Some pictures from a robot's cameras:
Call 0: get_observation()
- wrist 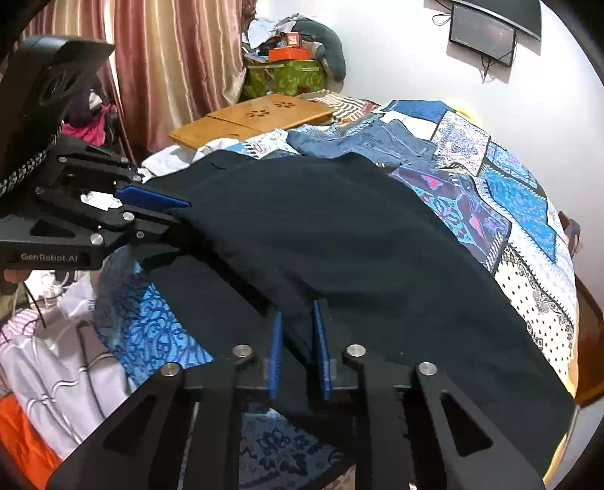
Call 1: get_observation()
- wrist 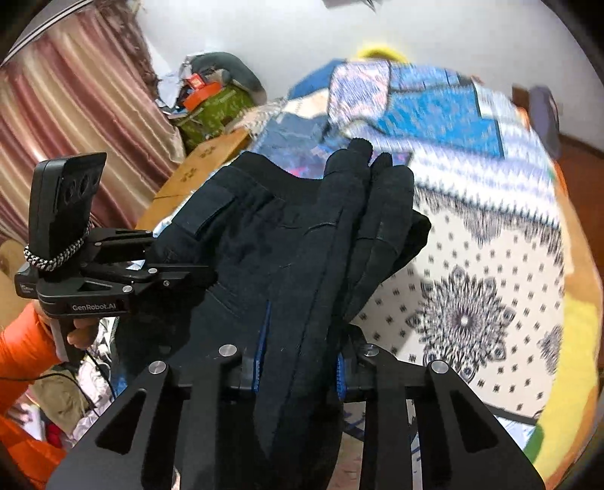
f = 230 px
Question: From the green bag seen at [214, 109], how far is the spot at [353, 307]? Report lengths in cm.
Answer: 164.2 cm.

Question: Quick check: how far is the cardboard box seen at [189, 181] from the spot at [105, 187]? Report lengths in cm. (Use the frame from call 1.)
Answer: 103.6 cm.

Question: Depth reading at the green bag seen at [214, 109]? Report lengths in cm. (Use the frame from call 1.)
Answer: 129.5 cm.

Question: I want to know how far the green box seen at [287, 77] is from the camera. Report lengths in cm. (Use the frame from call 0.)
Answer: 120.5 cm.

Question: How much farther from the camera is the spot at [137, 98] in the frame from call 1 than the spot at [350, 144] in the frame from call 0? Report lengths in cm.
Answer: 72.5 cm.

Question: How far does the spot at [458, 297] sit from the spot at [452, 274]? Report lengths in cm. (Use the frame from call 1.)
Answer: 2.4 cm.

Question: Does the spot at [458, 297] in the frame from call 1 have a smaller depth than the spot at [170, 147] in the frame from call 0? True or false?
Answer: True.

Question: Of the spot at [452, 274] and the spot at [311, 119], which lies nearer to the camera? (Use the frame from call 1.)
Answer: The spot at [452, 274].

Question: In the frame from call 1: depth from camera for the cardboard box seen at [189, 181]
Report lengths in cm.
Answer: 73.6 cm.

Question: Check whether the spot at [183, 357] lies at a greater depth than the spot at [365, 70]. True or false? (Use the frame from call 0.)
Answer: False.

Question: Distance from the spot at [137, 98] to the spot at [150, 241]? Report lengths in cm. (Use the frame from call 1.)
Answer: 185.7 cm.

